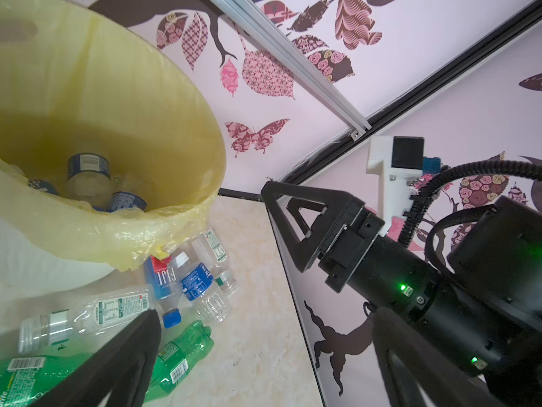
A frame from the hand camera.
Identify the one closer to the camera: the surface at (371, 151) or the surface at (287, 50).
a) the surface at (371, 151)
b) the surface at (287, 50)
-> a
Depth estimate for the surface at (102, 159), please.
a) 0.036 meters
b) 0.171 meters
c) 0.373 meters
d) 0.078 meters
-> c
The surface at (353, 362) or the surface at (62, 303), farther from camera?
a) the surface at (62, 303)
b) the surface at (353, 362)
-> b
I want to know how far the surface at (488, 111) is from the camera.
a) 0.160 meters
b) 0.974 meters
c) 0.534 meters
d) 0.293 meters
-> c
